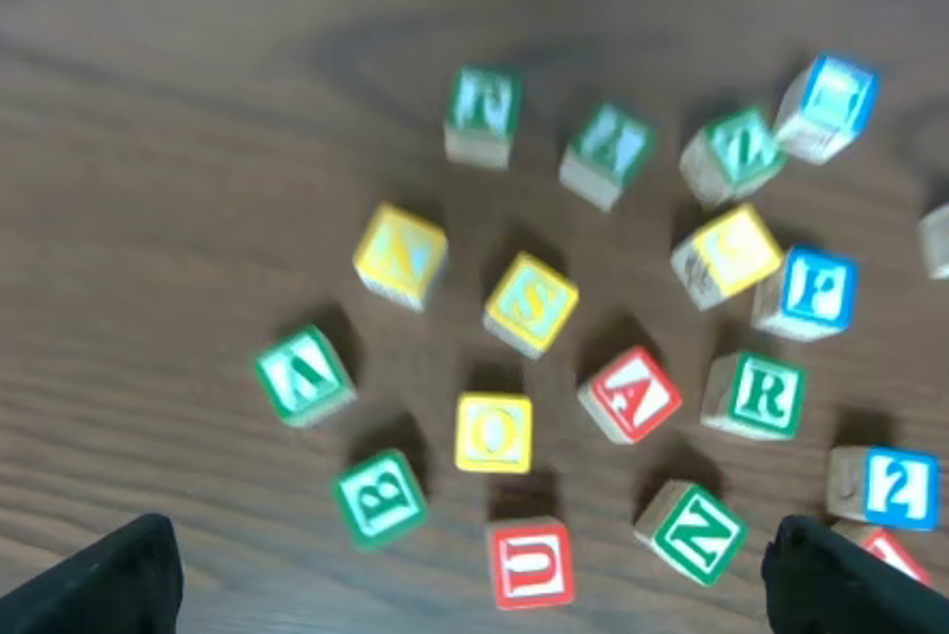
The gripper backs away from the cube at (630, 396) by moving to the left.
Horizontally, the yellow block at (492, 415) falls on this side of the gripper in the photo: right
